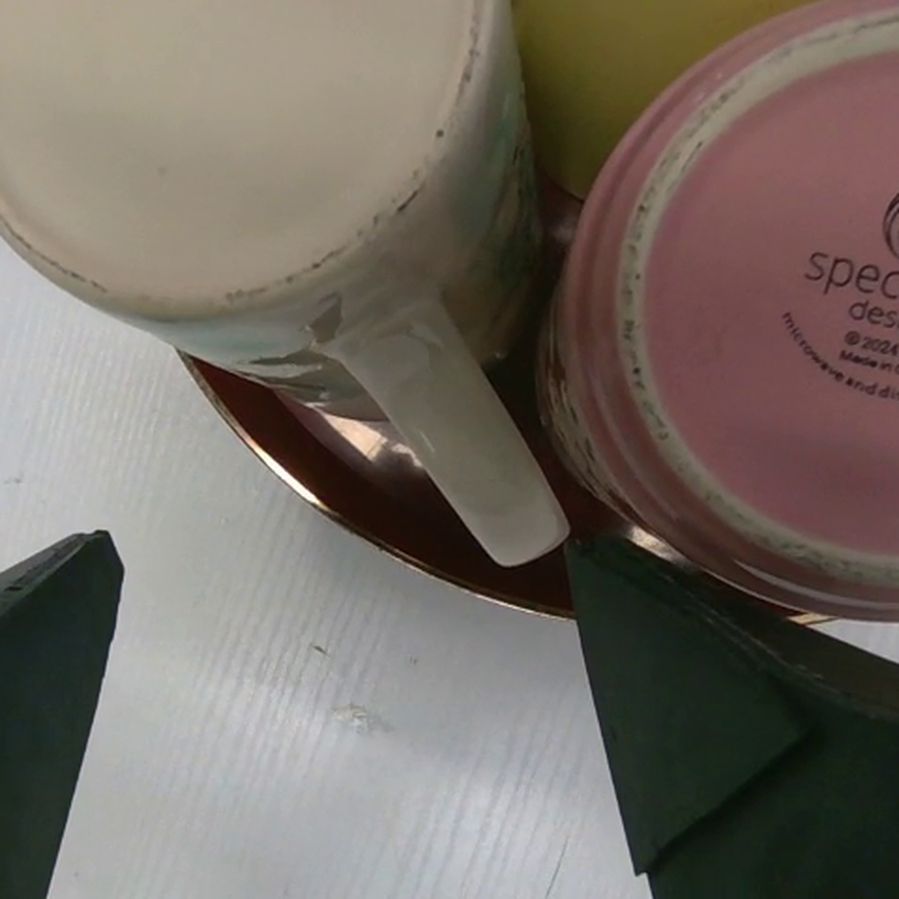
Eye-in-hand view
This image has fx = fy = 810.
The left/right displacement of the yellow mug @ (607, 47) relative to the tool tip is 5.1 cm to the right.
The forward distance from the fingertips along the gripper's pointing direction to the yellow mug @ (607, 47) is 7.7 cm.
